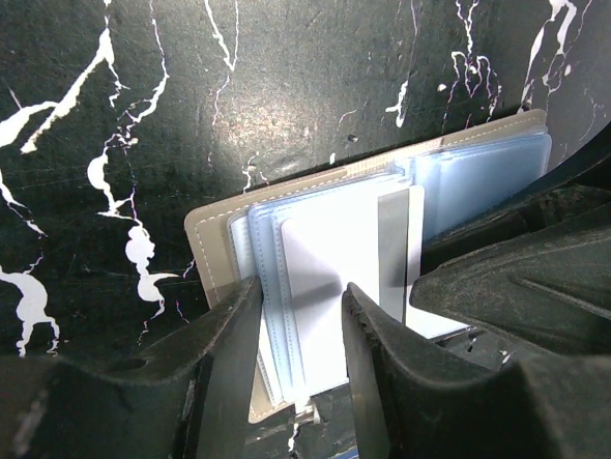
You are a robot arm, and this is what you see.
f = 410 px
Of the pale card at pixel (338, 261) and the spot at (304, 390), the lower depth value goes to the pale card at pixel (338, 261).
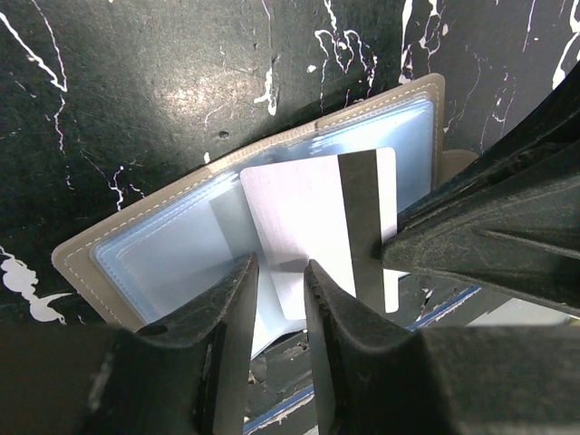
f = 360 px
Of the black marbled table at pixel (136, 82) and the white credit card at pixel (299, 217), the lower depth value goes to the black marbled table.
